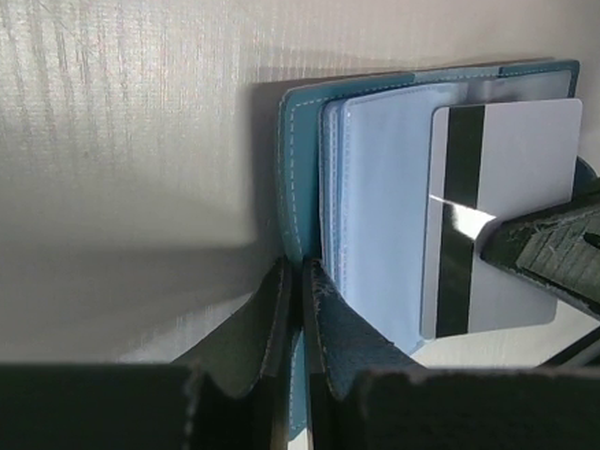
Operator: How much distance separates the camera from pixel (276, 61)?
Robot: 131 millimeters
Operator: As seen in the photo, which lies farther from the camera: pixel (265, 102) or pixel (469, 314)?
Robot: Pixel (469, 314)
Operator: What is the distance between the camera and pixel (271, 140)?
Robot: 137 millimeters
